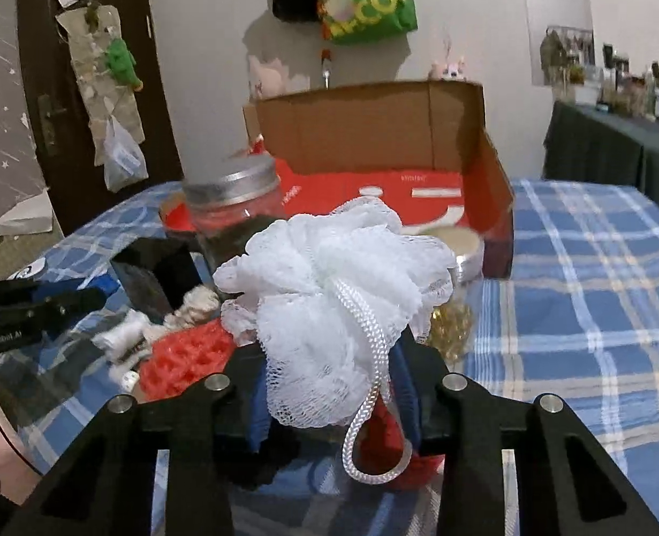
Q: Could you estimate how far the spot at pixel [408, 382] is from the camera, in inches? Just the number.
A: 3.1
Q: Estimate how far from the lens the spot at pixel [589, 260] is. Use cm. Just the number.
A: 24.3
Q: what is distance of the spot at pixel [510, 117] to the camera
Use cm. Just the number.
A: 105.0
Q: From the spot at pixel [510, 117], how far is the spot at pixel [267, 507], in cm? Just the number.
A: 136.7
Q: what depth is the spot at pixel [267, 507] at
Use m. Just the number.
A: 0.133
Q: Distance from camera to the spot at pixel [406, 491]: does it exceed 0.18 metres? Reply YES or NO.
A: NO
